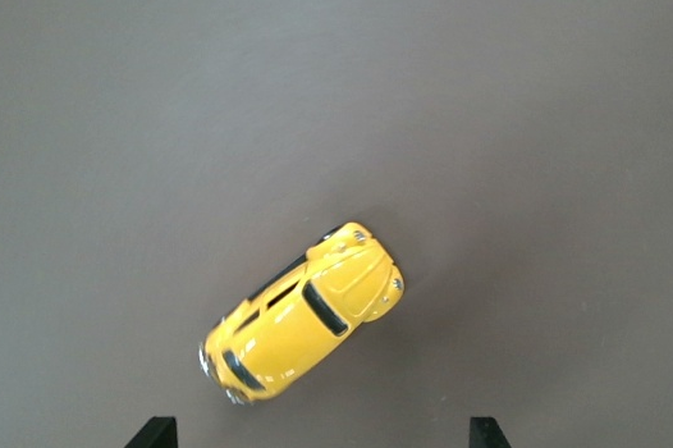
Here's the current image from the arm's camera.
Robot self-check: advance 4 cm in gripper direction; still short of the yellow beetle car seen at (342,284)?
Yes
